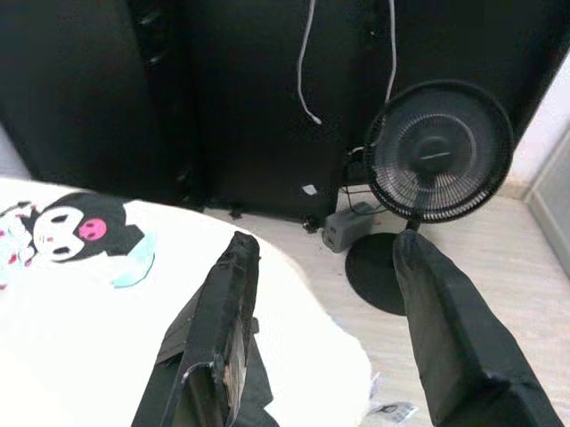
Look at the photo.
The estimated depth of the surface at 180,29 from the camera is 34.9 in.
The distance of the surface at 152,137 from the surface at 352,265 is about 27.3 in.
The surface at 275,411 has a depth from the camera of 14.0 in.
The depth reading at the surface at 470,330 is 2.7 in.
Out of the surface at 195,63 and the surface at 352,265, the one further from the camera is the surface at 352,265.
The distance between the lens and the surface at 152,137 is 35.9 in.
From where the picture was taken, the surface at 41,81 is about 34.2 in away.
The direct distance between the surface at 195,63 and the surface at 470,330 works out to 40.0 in.
